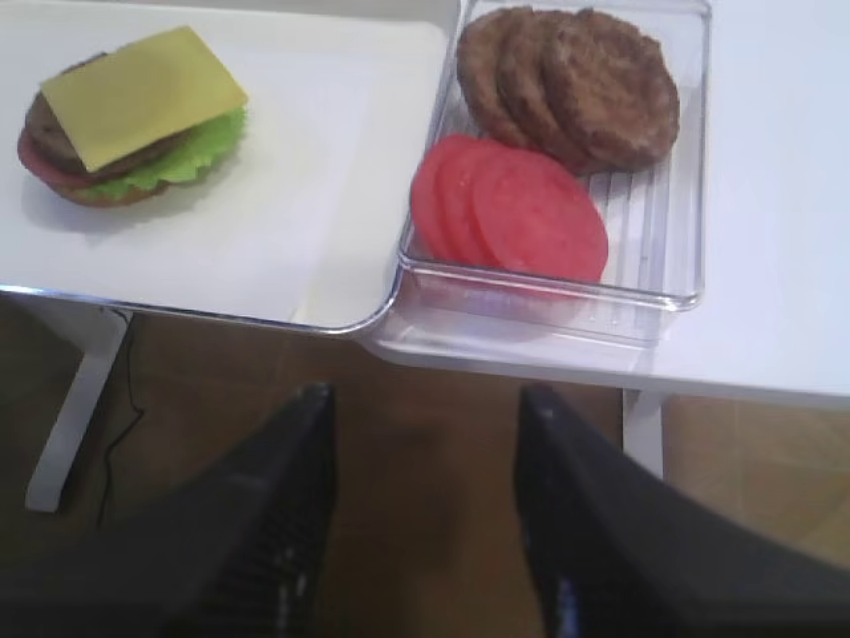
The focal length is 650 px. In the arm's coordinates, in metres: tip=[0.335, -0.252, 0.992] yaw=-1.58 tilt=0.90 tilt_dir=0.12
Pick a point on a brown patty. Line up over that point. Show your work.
Brown patty: pixel (521, 76)
Spot straight below the gripper: (488, 560)
Offset right in the image ≈ 0.029 m
Offset up in the image ≈ 0.218 m
Image right, in the arm's axes = (cos(yaw), sin(yaw)) = (cos(-1.58), sin(-1.58)) = (-0.009, -1.000)
Image up, in the arm's axes = (-sin(yaw), cos(yaw)) = (1.000, -0.009)
Move = offset right · image right + offset up · image up = 0.029 · (-0.009, -1.000) + 0.218 · (1.000, -0.009) = (0.218, -0.031) m
Target = tip + move = (0.335, -0.252) + (0.218, -0.031) = (0.553, -0.283) m
Distance to move = √(0.218² + (-0.031)²) = 0.220 m
Lined up before moving (within 0.02 m)? 0.220 ≥ 0.02, so no
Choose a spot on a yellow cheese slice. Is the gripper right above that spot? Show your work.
Yellow cheese slice: pixel (164, 83)
Spot straight below the gripper: (488, 560)
Offset right in the image ≈ -0.164 m
Offset up in the image ≈ 0.240 m
Image right, in the arm's axes = (cos(yaw), sin(yaw)) = (cos(-1.58), sin(-1.58)) = (-0.009, -1.000)
Image up, in the arm's axes = (-sin(yaw), cos(yaw)) = (1.000, -0.009)
Move = offset right · image right + offset up · image up = -0.164 · (-0.009, -1.000) + 0.240 · (1.000, -0.009) = (0.241, 0.162) m
Target = tip + move = (0.335, -0.252) + (0.241, 0.162) = (0.576, -0.090) m
Distance to move = √(0.241² + 0.162²) = 0.290 m
Lined up (within 0.02 m)? 0.290 ≥ 0.02, so no
